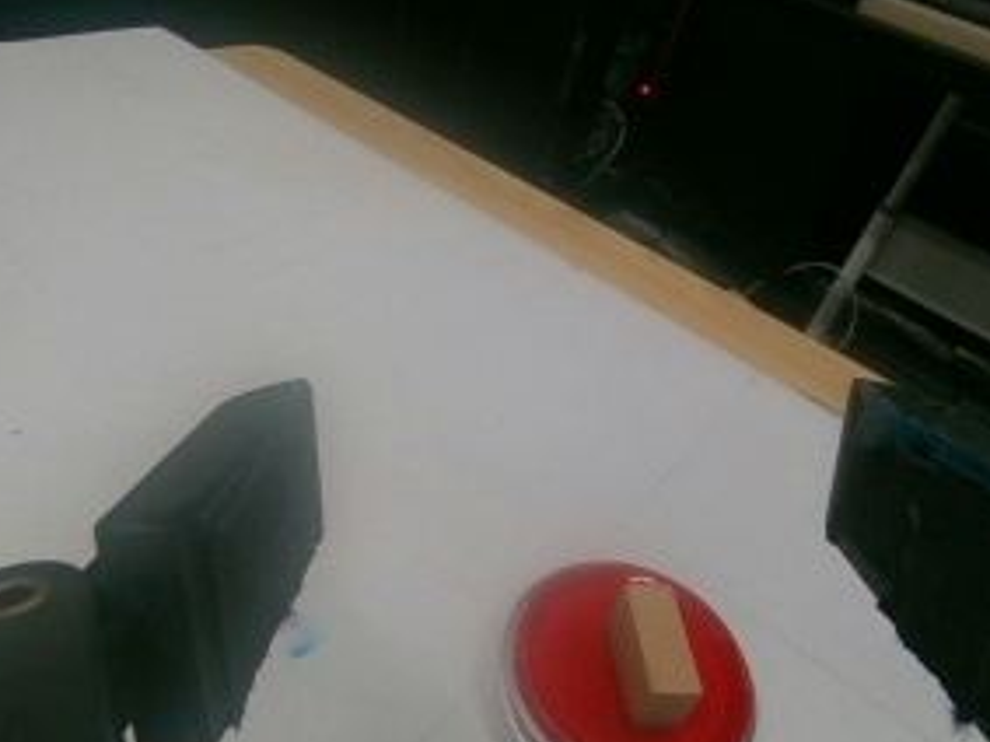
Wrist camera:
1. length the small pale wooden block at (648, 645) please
approx. 3.9 centimetres
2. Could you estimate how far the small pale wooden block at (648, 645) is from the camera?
approx. 21.1 centimetres
